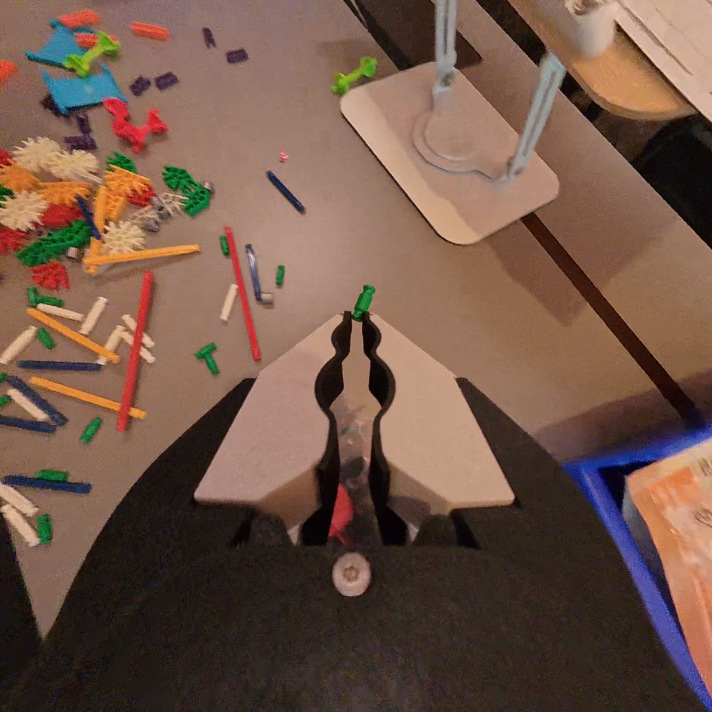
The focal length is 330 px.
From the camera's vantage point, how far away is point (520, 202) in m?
0.345

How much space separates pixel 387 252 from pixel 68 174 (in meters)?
0.295

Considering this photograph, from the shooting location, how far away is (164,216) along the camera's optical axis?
29.6cm

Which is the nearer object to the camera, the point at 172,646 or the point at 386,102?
the point at 172,646

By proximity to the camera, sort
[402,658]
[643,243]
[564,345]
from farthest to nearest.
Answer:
[643,243]
[564,345]
[402,658]

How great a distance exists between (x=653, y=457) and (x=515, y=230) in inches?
9.57

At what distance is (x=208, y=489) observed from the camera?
2.60 inches

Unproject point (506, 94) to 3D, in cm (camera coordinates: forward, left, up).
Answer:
(39.5, -18.6, 32.5)

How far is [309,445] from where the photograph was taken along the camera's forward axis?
75 mm

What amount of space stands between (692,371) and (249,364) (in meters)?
0.410

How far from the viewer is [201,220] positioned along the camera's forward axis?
0.303 metres

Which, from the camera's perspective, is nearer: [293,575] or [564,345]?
[293,575]

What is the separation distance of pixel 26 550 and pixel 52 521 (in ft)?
0.067

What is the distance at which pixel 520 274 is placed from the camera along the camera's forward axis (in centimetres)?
32.5

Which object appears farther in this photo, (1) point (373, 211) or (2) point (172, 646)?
(1) point (373, 211)

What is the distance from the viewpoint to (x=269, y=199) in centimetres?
31.8

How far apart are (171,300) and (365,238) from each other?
184 millimetres

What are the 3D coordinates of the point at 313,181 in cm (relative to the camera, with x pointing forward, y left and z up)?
(32.9, 4.3, 18.0)

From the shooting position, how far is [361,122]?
353mm

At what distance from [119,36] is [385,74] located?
29.9 centimetres

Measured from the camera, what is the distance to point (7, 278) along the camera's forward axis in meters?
0.268

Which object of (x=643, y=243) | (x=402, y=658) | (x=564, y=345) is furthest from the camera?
(x=643, y=243)

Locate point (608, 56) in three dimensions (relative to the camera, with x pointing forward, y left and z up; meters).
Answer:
(0.175, -0.138, 0.164)
